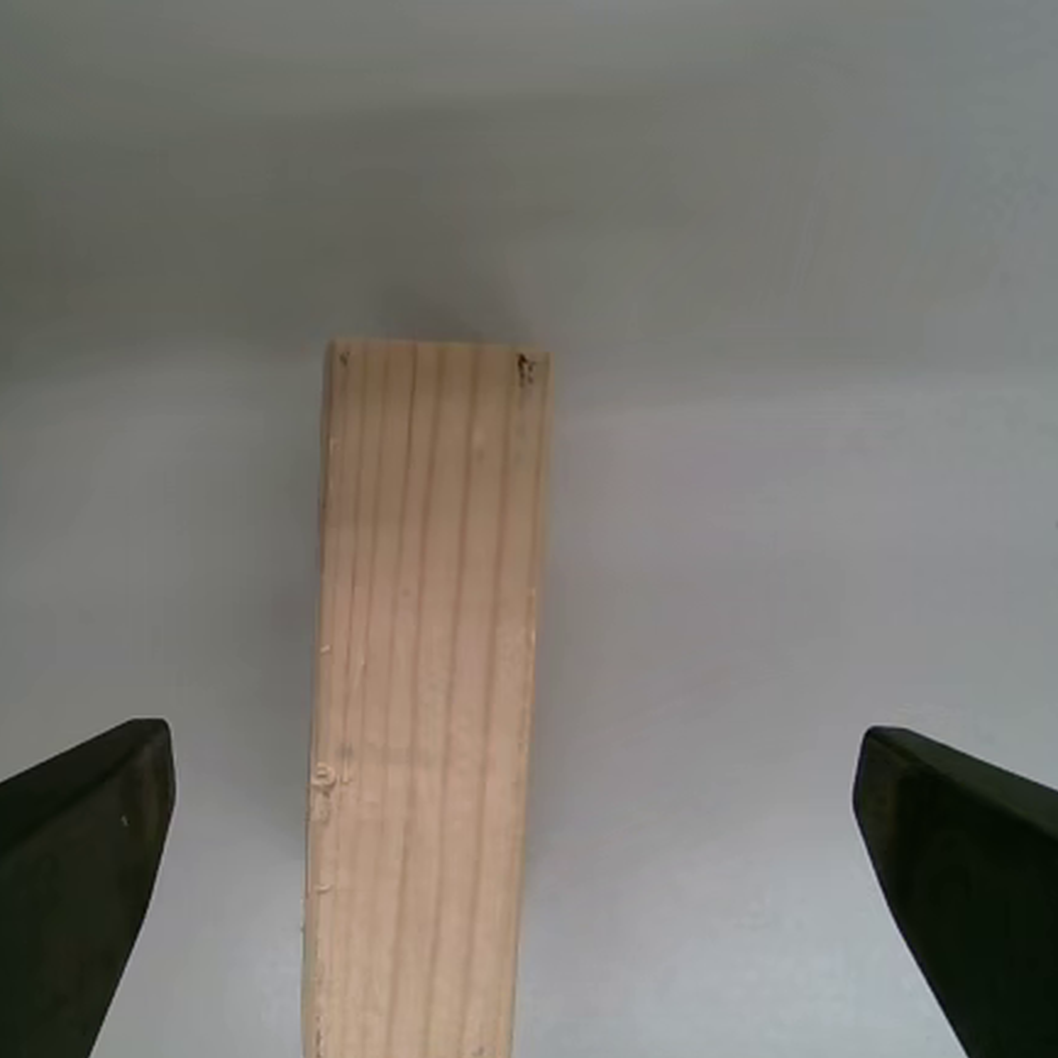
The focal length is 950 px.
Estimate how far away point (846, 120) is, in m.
0.189
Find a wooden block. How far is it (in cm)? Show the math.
Position in the image: (436, 428)
Edge pixels: (316, 706), (528, 719)
Span in the image = √((528 - 316)² + (719 - 706)²) = 212 px
Actual span ≈ 3.5 cm
Distance from the camera = focal length · actual span / span in the image = 950 · 3.5 / 212 = 15.7 cm
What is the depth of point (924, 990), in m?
0.213
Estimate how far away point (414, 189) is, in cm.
20.0
